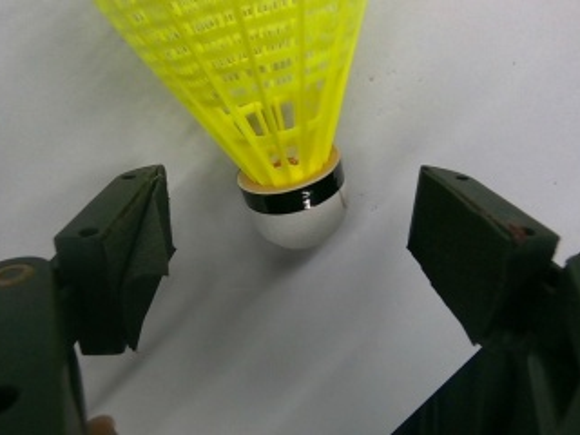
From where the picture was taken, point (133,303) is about 0.08 m away.
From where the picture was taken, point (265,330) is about 0.16 m away.
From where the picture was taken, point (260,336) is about 0.16 m away.
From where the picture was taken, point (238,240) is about 0.15 m away.
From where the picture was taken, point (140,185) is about 0.09 m away.
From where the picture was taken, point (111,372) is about 0.15 m away.
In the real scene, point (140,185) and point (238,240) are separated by 0.07 m, point to point.
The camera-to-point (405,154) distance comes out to 0.17 m.
